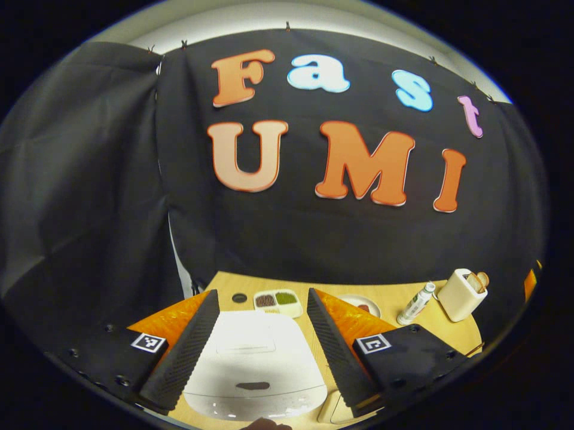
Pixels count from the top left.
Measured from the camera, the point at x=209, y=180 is 74.4 cm away.
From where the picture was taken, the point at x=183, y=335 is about 7.2 cm away.
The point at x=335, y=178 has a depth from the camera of 60.3 cm.
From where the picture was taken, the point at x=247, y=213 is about 72.5 cm away.
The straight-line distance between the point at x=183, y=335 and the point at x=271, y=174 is 62.2 cm.
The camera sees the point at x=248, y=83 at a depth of 53.7 cm.
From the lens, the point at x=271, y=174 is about 64.7 cm away.
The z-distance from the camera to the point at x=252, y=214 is 72.2 cm.
